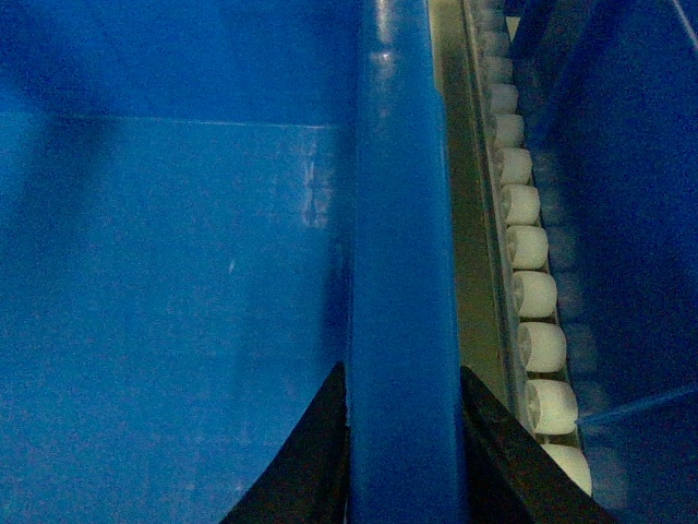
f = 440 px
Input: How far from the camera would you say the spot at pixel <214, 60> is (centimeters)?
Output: ~23.4cm.
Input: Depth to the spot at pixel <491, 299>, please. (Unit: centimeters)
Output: ~29.3cm.
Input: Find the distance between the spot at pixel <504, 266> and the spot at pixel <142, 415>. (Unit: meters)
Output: ~0.233m.
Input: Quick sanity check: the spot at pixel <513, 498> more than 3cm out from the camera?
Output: Yes.
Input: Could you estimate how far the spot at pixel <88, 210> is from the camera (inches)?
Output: ~10.1in.
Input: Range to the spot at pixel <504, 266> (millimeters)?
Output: ~296mm.
